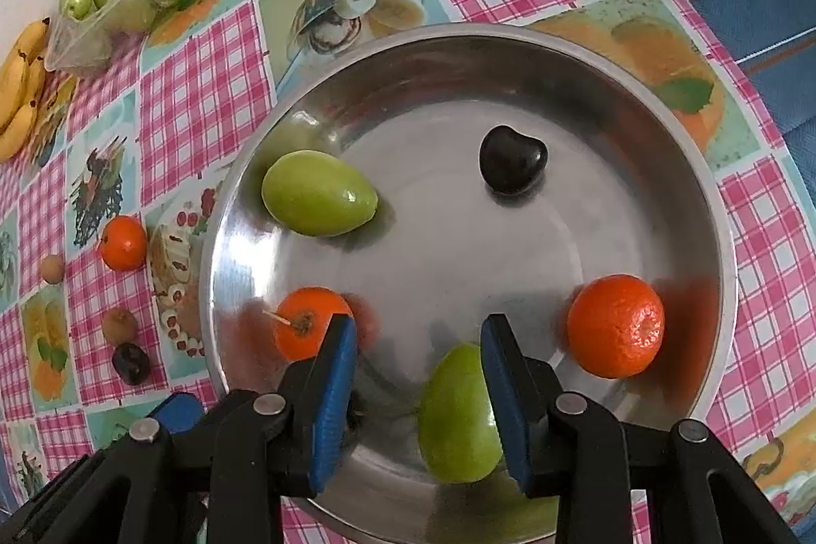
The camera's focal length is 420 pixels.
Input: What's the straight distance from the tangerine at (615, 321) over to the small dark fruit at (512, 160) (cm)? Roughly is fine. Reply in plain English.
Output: A string stretched from the tangerine at (615, 321) to the small dark fruit at (512, 160) would measure 8 centimetres.
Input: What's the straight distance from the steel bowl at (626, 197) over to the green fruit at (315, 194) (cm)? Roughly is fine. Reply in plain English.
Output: A string stretched from the steel bowl at (626, 197) to the green fruit at (315, 194) would measure 14 centimetres.
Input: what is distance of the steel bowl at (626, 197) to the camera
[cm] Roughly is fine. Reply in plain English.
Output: Along the camera's viewing axis, the steel bowl at (626, 197) is 17 centimetres out.
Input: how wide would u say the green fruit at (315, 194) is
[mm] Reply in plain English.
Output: The breadth of the green fruit at (315, 194) is about 53 millimetres.
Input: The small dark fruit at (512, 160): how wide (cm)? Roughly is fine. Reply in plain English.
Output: A grasp on the small dark fruit at (512, 160) requires a jaw opening of about 3 centimetres.
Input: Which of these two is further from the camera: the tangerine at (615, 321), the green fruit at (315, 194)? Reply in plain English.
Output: Of the tangerine at (615, 321) and the green fruit at (315, 194), the one farther from the camera is the green fruit.
